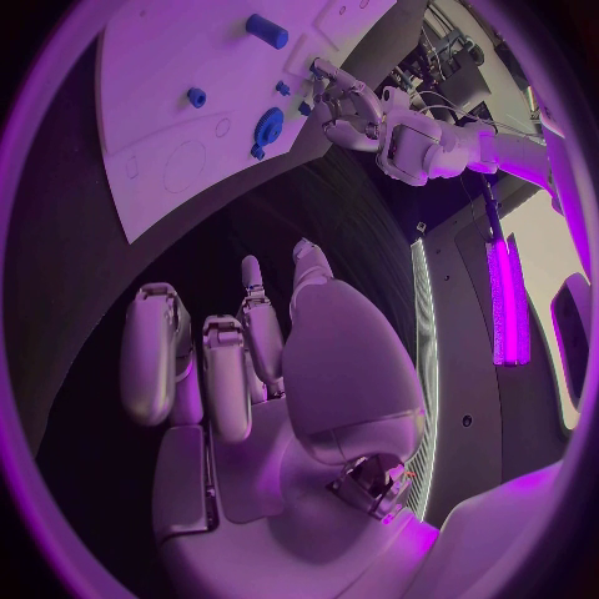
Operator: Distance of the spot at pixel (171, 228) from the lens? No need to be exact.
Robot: approx. 9 inches
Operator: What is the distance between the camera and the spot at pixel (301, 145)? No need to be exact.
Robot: approx. 17 inches
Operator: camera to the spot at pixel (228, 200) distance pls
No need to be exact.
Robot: approx. 13 inches
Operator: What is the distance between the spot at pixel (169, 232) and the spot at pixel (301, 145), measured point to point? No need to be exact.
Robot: approx. 17 inches
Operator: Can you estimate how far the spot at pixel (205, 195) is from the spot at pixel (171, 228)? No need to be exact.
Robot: approx. 3 inches
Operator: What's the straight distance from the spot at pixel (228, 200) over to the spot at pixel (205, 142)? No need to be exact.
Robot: approx. 7 inches
